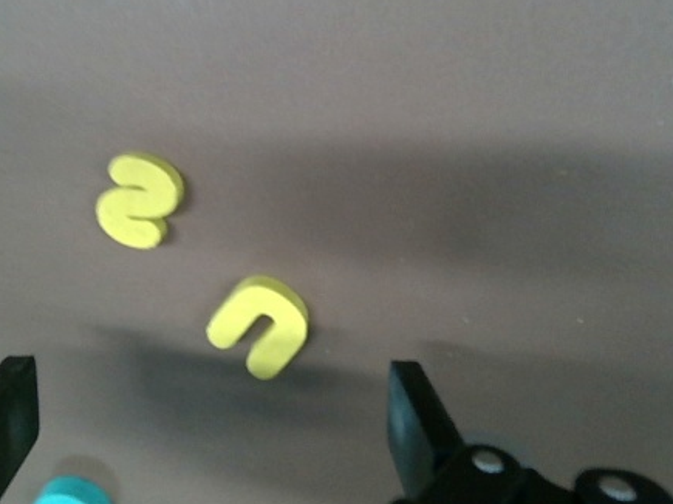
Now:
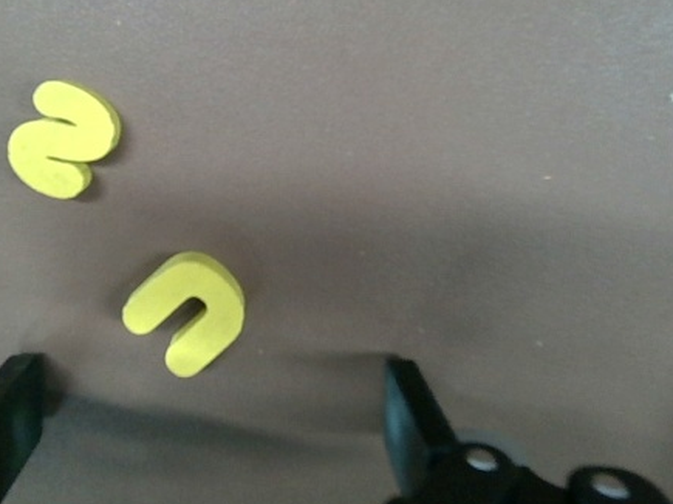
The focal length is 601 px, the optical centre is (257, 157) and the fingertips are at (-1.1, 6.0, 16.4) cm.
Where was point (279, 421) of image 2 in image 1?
[352, 406]
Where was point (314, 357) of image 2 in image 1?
[375, 352]
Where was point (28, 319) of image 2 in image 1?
[131, 340]
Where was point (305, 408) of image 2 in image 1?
[373, 394]
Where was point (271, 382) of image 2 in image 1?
[340, 375]
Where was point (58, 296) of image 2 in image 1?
[153, 322]
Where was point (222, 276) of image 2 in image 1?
[284, 295]
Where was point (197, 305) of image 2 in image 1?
[267, 320]
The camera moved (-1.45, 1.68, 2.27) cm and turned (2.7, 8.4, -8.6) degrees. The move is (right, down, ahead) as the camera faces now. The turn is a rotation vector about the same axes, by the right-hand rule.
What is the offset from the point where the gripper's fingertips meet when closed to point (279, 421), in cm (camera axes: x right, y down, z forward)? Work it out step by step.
Same point in image 1: (352, 406)
Lens distortion: small
Without the rotation = (352, 406) rotated by (-2.7, -8.4, 8.6) degrees = (224, 443)
Disparity in x = 224 - 279 = -55 px
Pixels from centre = 224 - 257 = -33 px
Depth = (focal length × move right - pixels from centre × move ahead) / disparity = (601 × (-1.45) - (-33) × 2.27) / (-55) = (-871.45 - (-74.91)) / (-55) = -796.54 / (-55) = 14.5 cm
Right of the camera = (x - centre x) × depth / focal length = (279 - 257) × 14.5 / 601 = 0.5 cm
Down from the camera = (y - centre y) × depth / focal length = (421 - 157) × 14.5 / 601 = 6.4 cm
Offset = (right, down, depth) - fingertips = (0.5, 6.4, 14.5) - (-1.1, 6.0, 16.4) = (1.6, 0.4, -1.9) cm
Between the fingers? yes
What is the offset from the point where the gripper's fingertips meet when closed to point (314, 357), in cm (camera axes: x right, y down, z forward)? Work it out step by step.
Same point in image 1: (375, 352)
Lens distortion: small
Without the rotation = (375, 352) rotated by (-2.7, -8.4, 8.6) degrees = (254, 390)
Disparity in x = 254 - 314 = -60 px
Pixels from centre = 254 - 257 = -3 px
Depth = (focal length × move right - pixels from centre × move ahead) / disparity = (601 × (-1.45) - (-3) × 2.27) / (-60) = (-871.45 - (-6.81)) / (-60) = -864.64 / (-60) = 14.4 cm
Right of the camera = (x - centre x) × depth / focal length = (314 - 257) × 14.4 / 601 = 1.4 cm
Down from the camera = (y - centre y) × depth / focal length = (357 - 157) × 14.4 / 601 = 4.8 cm
Offset = (right, down, depth) - fingertips = (1.4, 4.8, 14.4) - (-1.1, 6.0, 16.4) = (2.5, -1.2, -2.0) cm
Between the fingers? maybe
